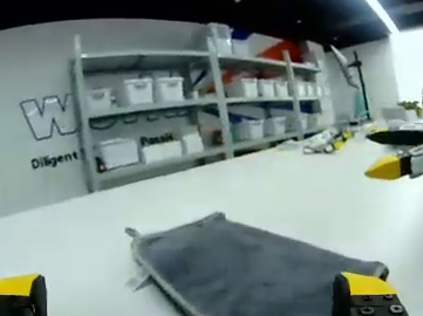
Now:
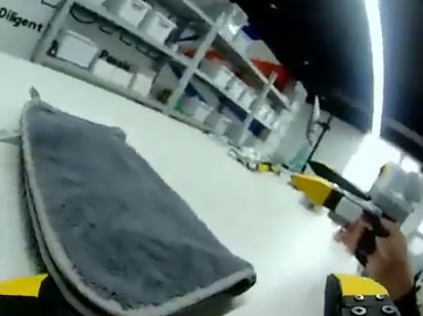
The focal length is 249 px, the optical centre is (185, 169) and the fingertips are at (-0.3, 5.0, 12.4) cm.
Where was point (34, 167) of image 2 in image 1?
[186, 300]
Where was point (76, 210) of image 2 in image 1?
[241, 314]
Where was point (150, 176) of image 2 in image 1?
[270, 240]
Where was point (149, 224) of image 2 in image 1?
[293, 285]
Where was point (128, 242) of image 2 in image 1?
[286, 311]
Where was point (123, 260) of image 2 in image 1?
out of view
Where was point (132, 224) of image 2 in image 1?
[282, 294]
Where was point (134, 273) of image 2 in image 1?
out of view
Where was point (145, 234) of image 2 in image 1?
[295, 296]
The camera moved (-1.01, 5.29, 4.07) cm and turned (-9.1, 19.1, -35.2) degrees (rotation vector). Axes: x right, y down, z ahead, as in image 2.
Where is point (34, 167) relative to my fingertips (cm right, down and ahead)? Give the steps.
In image 1: (186, 300)
Lens distortion: too large to triangulate
Depth ~ 17.6 cm
Right of the camera ~ -12.3 cm
Down from the camera ~ -0.1 cm
Offset = (right, down, depth) - fingertips = (-12.3, -0.1, 17.6) - (-0.3, 5.0, 12.4) = (-12.0, -5.1, 5.2) cm
Between the fingers? no
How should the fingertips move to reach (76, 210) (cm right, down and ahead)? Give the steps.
In image 1: (241, 314)
Lens distortion: too large to triangulate
Depth ~ 15.9 cm
Right of the camera ~ -7.5 cm
Down from the camera ~ 2.8 cm
Offset = (right, down, depth) - fingertips = (-7.5, 2.8, 15.9) - (-0.3, 5.0, 12.4) = (-7.2, -2.2, 3.5) cm
Between the fingers? no
